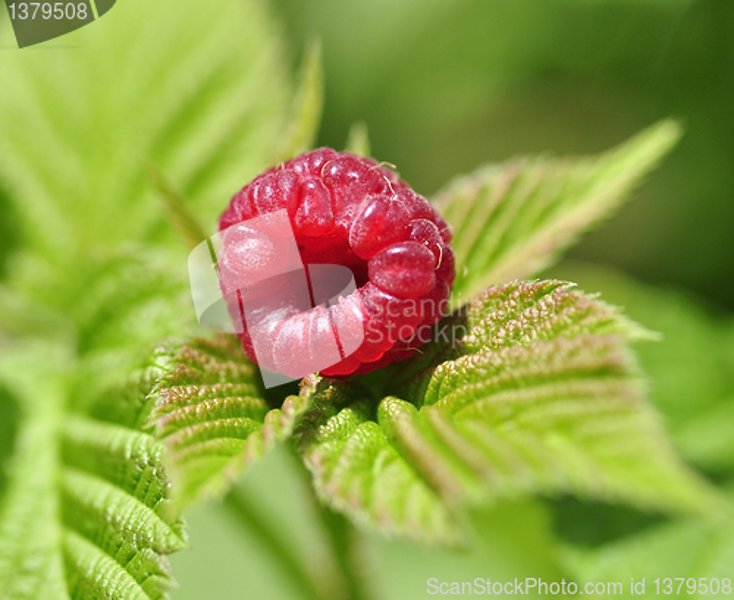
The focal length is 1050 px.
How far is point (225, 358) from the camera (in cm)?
8.9
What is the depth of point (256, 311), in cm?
8.3
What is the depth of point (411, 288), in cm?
7.9
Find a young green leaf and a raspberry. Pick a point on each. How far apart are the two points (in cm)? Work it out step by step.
Young green leaf: pixel (498, 420), depth: about 7.6 cm
Raspberry: pixel (342, 236), depth: about 8.3 cm
Gap across the image: about 1.8 cm
Depth gap = 8.3 - 7.6 = 0.7 cm
Distance = sqrt(gap across the image^2 + depth gap^2) = sqrt(1.8^2 + 0.7^2) = 1.9 cm
